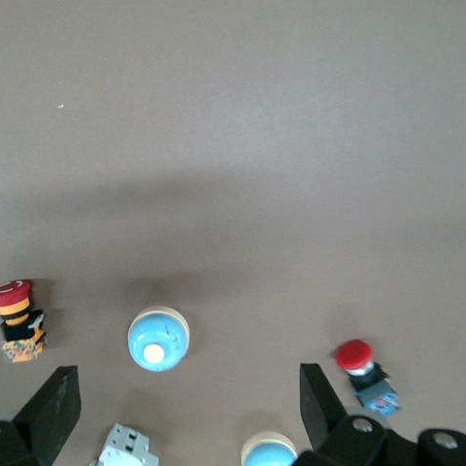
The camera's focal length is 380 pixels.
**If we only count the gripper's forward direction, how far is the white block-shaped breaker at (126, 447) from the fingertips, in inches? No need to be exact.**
9 inches.

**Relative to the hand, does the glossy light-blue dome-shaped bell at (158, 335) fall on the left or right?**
Left.

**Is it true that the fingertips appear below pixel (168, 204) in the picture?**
Yes.

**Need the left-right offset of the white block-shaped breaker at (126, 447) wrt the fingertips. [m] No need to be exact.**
0.08 meters to the left.

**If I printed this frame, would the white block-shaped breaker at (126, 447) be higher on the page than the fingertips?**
No.

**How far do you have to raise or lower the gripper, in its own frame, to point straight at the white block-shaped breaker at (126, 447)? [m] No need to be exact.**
0.20 meters down.

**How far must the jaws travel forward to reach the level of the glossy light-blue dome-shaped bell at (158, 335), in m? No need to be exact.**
0.20 meters.

